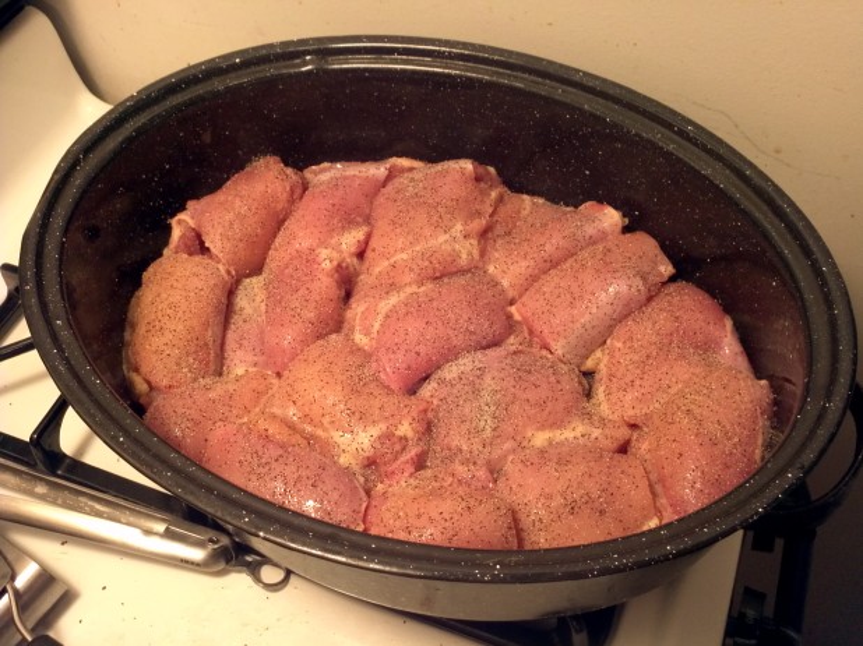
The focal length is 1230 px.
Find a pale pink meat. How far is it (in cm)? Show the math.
Pixel: (320, 254)
Edges: (270, 369), (362, 165)
Apparent size = sqrt((362 - 270)^2 + (369 - 165)^2) = 224 px
Physical size ≈ 12.3 cm
Distance from the camera = focal length * physical size / apparent size = 1230 * 12.3 / 224 = 67.5 cm
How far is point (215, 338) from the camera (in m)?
0.658
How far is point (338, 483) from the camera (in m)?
0.585
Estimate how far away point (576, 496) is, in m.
0.576
